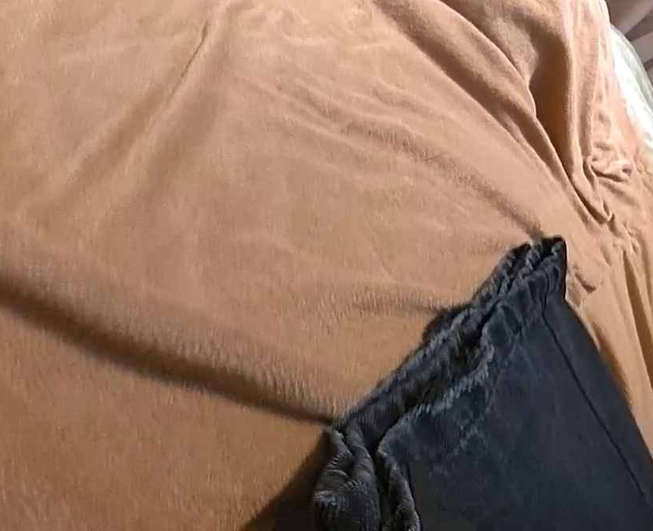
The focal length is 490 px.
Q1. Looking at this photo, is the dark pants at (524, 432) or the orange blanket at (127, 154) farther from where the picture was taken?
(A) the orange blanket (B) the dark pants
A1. (B)

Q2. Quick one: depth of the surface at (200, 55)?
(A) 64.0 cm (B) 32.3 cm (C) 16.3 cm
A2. (C)

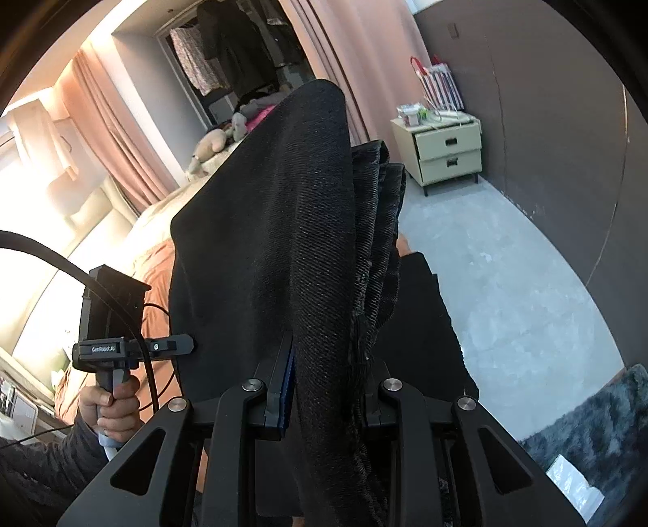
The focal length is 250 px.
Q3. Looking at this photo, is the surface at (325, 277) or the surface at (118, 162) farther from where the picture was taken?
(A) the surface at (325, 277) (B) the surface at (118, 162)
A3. (B)

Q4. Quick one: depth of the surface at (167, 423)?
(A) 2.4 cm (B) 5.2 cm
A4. (B)

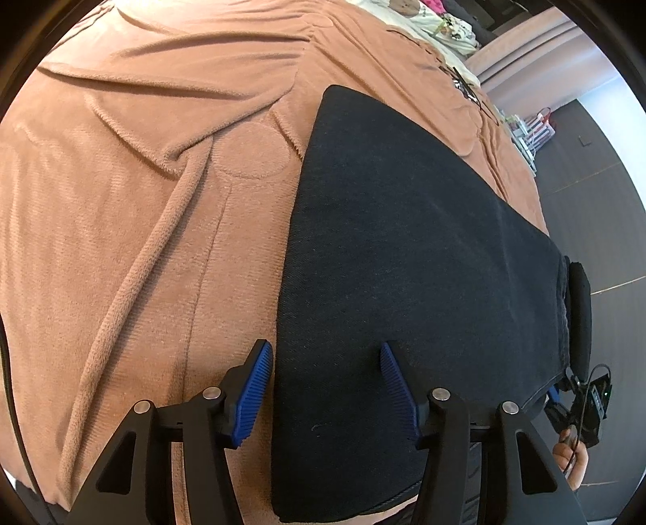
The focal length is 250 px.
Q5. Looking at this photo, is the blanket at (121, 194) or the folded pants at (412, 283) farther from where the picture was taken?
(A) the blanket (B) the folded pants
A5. (B)

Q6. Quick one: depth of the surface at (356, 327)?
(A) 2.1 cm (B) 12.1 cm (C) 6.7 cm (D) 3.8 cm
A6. (B)

